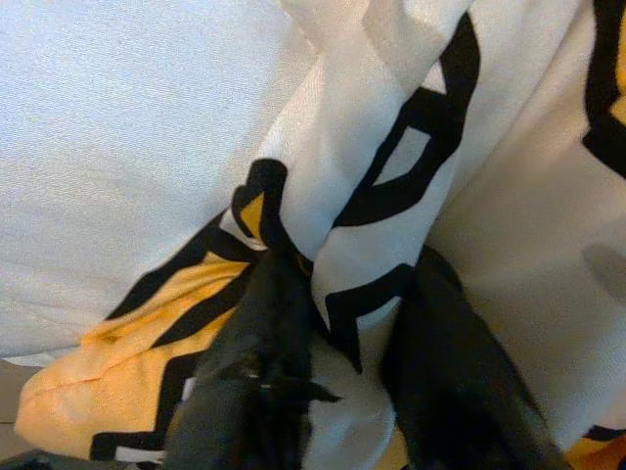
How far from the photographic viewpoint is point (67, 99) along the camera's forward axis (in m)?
0.081

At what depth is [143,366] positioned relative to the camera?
0.098 m

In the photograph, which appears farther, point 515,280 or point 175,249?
point 175,249

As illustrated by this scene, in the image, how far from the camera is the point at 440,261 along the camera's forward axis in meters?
0.076

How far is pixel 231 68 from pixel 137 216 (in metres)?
0.044

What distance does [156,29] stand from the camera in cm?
7.5

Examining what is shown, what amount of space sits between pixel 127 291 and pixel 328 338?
0.067 m

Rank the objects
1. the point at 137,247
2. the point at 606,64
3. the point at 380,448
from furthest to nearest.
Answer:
the point at 137,247 > the point at 380,448 > the point at 606,64

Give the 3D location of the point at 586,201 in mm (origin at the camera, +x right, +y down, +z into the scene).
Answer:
(47, -6, 67)

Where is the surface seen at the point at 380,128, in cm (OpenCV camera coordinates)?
(1.0, -1.5, 5.8)

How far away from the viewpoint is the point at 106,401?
98 millimetres

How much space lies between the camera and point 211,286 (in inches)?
3.98

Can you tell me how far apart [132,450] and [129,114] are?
8.0 cm

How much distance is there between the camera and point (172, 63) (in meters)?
0.078

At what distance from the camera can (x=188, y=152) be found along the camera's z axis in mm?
86

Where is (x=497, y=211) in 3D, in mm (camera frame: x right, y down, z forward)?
(36, -4, 76)

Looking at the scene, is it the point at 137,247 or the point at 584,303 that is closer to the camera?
the point at 584,303

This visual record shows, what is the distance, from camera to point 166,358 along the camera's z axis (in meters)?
0.097

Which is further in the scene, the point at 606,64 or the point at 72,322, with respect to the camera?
the point at 72,322

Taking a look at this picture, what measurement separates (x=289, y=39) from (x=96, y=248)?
0.074 metres

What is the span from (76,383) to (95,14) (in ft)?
0.292

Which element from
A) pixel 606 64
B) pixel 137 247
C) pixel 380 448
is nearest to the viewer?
pixel 606 64
